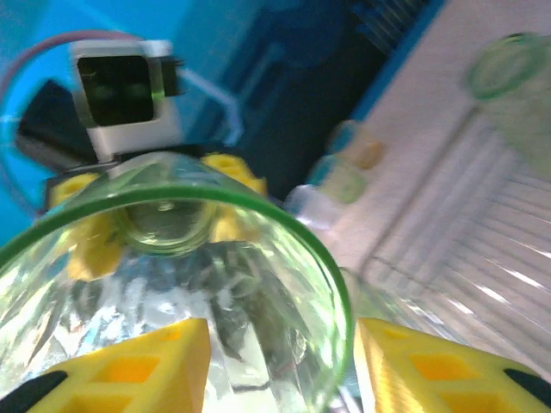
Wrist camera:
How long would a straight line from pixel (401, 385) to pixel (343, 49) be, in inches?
About 30.7 in
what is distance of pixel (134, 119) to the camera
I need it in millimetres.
About 197 mm
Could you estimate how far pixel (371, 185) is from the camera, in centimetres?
About 61.3 cm
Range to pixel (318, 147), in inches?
About 31.7 in
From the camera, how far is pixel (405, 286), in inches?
About 18.1 in
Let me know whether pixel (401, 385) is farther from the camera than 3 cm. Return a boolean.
True
